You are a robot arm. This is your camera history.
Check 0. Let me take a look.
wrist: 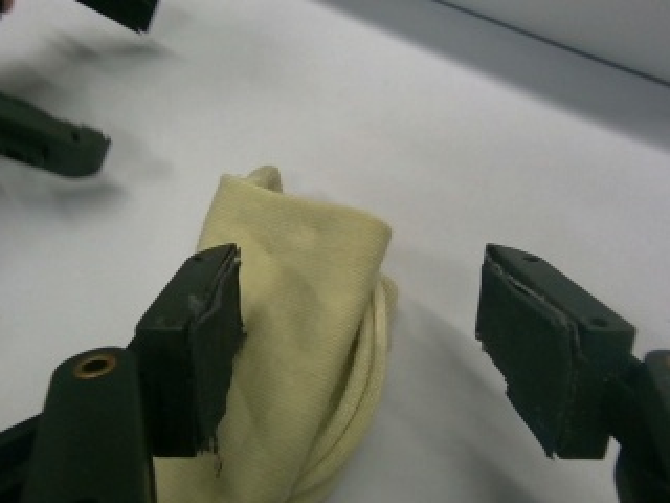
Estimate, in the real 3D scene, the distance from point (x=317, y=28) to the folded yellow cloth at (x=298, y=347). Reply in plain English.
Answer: Around 17.2 cm, point to point.
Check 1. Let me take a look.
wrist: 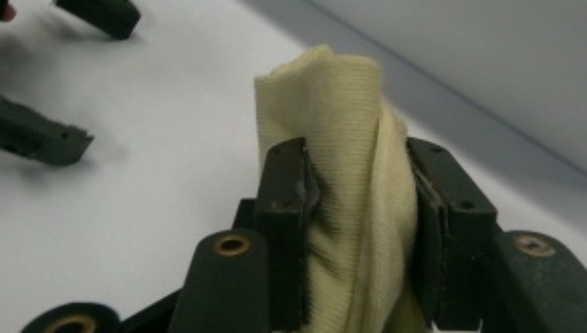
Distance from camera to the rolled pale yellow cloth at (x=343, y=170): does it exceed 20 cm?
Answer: No
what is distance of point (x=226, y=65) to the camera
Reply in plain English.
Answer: The depth is 24.0 cm.
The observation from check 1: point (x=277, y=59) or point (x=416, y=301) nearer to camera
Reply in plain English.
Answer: point (x=416, y=301)
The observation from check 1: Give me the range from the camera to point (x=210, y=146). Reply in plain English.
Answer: Point (x=210, y=146) sits about 20.9 cm away.
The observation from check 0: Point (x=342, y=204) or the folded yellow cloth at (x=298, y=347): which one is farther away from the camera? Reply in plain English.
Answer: Point (x=342, y=204), by depth.
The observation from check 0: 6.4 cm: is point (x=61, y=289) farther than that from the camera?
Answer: Yes
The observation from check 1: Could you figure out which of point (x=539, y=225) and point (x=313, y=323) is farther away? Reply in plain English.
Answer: Farther: point (x=539, y=225)
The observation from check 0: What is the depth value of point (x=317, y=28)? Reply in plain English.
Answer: 21.4 cm from the camera.
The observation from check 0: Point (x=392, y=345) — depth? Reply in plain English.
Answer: 12.8 cm.
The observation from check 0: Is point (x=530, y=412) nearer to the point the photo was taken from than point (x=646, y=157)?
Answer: Yes
